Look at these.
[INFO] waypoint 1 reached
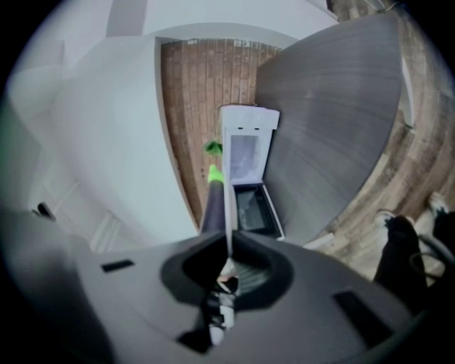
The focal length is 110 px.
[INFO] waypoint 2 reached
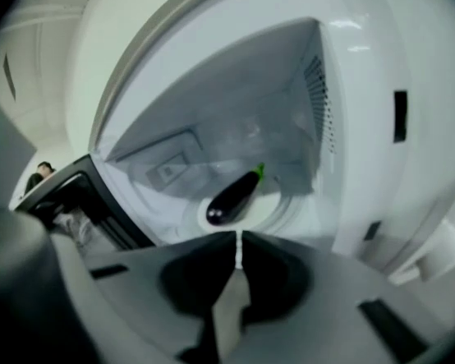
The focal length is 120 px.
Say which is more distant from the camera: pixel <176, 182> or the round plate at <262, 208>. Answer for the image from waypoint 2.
pixel <176, 182>
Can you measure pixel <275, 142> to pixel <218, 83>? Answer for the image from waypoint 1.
roughly 575 millimetres
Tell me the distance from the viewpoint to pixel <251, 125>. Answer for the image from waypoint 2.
roughly 275 millimetres
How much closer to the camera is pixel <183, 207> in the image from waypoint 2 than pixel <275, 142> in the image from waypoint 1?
200 millimetres
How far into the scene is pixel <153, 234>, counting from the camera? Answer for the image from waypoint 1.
roughly 1539 millimetres
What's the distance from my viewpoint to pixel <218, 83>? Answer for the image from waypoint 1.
roughly 582 millimetres
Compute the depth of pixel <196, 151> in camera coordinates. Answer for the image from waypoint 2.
roughly 367 millimetres
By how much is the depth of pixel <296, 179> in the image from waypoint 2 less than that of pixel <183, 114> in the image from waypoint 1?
477 millimetres
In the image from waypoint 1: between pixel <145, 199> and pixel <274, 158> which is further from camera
pixel <145, 199>
